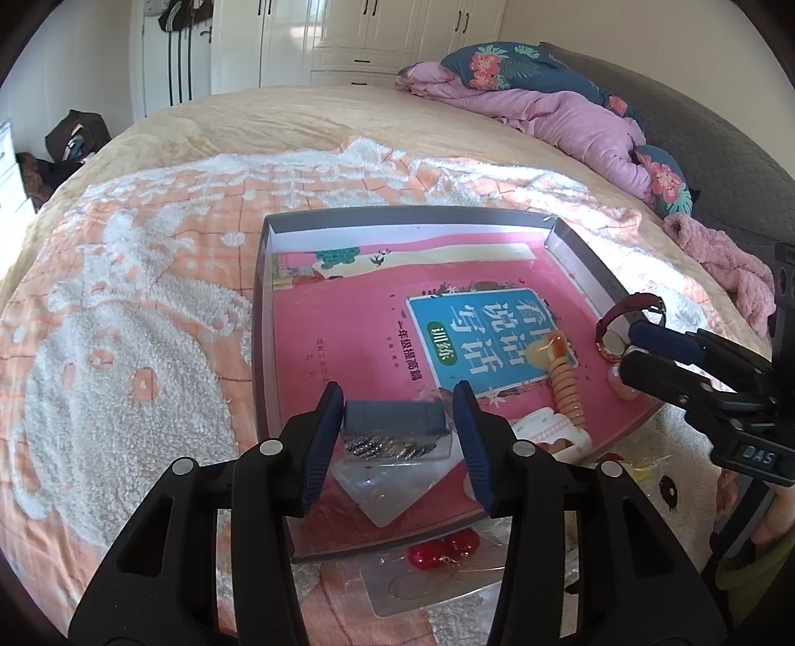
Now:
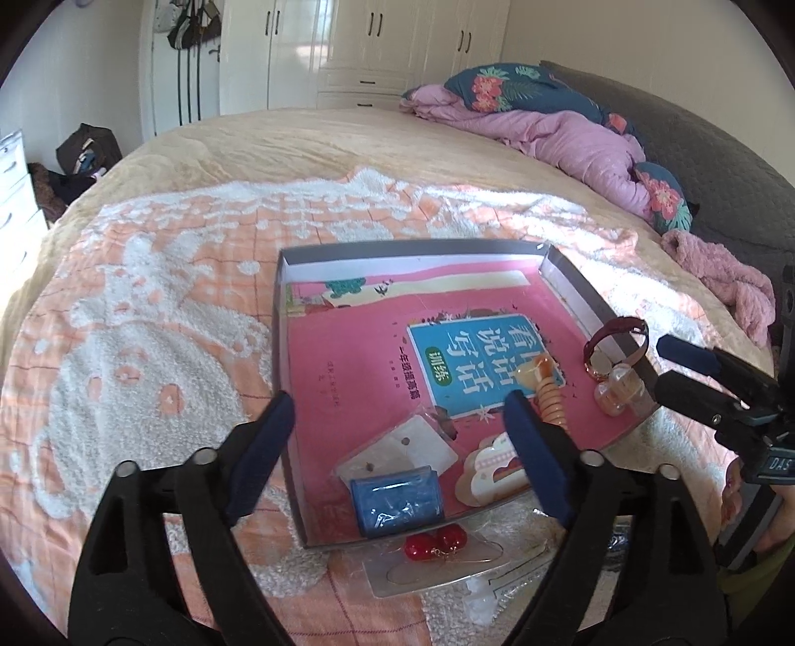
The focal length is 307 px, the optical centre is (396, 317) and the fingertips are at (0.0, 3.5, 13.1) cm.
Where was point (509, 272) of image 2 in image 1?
[514, 244]
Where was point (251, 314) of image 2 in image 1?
[234, 288]
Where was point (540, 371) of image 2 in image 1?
[553, 350]
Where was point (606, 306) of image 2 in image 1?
[617, 283]
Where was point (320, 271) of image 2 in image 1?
[309, 240]
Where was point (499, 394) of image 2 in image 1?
[509, 375]
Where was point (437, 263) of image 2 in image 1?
[437, 232]
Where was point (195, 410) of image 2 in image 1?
[170, 396]
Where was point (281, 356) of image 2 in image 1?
[264, 333]
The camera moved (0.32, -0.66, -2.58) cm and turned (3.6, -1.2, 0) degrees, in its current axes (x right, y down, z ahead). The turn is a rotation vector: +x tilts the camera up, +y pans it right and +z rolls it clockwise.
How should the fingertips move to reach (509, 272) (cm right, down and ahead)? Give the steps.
Same point in image 1: (514, 244)
Lens distortion: too large to triangulate
Depth ≈ 33.2 cm
Right of the camera ≈ 12.8 cm
Down from the camera ≈ -5.2 cm
Offset = (right, down, depth) - fingertips = (12.8, -5.2, 33.2) - (0.0, 3.5, 13.1) = (12.8, -8.7, 20.1) cm
Would closing now pinch that exact spot? no
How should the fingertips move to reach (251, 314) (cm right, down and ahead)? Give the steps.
Same point in image 1: (234, 288)
Lens distortion: too large to triangulate
Depth ≈ 24.1 cm
Right of the camera ≈ -12.4 cm
Down from the camera ≈ -0.2 cm
Offset = (right, down, depth) - fingertips = (-12.4, -0.2, 24.1) - (0.0, 3.5, 13.1) = (-12.4, -3.7, 11.0) cm
Would closing now pinch that exact spot? no
